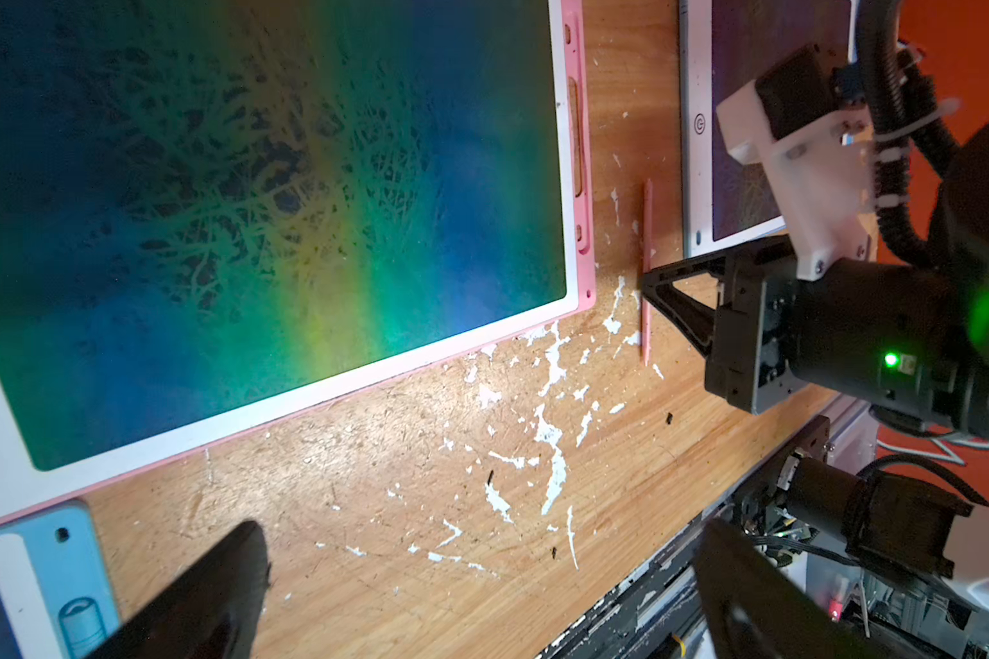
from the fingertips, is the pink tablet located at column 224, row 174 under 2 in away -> nope
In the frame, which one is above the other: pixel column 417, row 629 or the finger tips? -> the finger tips
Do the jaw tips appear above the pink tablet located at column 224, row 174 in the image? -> nope
